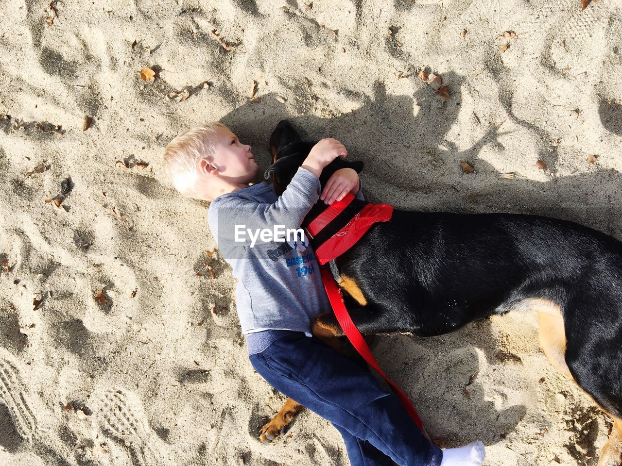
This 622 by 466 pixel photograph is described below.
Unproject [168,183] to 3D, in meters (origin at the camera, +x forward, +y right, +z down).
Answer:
(3.65, -1.16, -0.41)

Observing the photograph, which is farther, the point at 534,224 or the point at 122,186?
the point at 122,186

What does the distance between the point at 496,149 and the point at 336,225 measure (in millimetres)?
1412

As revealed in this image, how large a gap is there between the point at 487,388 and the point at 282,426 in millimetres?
1599

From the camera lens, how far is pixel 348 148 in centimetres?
354

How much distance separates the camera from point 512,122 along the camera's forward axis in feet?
10.9

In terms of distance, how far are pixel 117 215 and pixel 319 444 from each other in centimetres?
244

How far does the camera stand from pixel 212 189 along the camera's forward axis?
3301mm

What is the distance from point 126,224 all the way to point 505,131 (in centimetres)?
303

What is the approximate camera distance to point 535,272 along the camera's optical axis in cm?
289

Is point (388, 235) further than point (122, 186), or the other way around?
point (122, 186)

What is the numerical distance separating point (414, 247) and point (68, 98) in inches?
115

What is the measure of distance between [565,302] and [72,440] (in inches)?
151

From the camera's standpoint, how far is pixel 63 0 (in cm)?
356

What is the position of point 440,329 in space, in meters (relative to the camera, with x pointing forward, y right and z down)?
(3.03, 0.87, 0.65)

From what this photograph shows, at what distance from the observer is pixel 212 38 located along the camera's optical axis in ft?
11.6

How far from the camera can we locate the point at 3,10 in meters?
3.58

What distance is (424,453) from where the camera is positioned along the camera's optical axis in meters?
3.01

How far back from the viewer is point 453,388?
3.48 meters

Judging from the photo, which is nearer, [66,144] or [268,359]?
[268,359]

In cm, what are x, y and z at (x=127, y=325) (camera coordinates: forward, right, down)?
(360, -147, 74)
